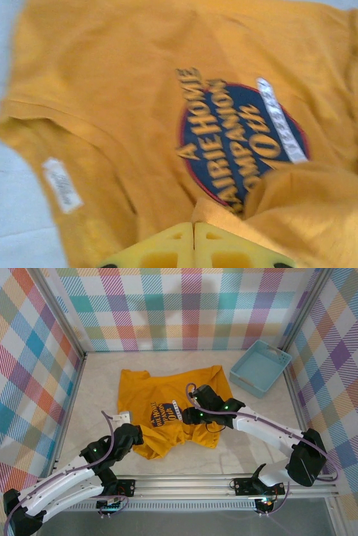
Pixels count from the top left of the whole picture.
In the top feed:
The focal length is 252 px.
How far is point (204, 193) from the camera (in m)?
0.24
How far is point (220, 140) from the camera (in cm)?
27.4
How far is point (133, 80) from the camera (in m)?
0.27
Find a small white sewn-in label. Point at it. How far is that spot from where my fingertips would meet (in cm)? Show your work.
Where the fingertips would meet: at (194, 237), depth: about 9.3 cm
Small white sewn-in label: at (62, 184), depth: about 20.9 cm
Forward = object depth - fingertip depth = 20.9 - 9.3 = 11.6 cm
Right of the fingertips: about -11.0 cm
Down from the fingertips: about 0.0 cm
Distance = sqrt(forward^2 + right^2 + down^2) = sqrt(11.6^2 + (-11.0)^2 + 0.0^2) = 16.0 cm
